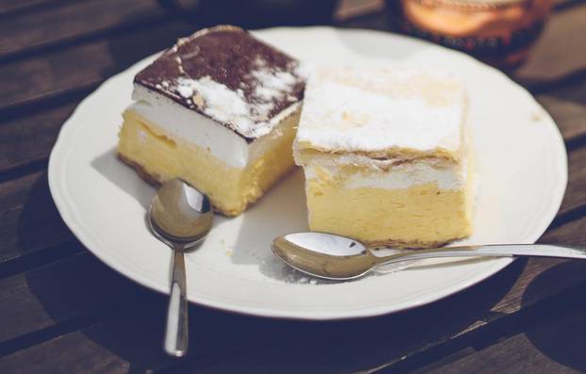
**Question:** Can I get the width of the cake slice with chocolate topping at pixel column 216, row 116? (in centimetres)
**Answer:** 8.3 cm

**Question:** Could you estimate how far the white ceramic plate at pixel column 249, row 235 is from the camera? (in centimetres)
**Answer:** 53.8 cm

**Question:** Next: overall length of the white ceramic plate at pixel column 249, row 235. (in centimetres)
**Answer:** 23.3 cm

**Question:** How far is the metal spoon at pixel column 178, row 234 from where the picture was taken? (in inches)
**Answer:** 20.3 in

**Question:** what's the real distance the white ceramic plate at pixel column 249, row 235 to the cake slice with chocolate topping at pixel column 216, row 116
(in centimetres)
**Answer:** 5.7 cm

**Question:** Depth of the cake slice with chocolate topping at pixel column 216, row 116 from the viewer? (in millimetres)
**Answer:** 534 mm

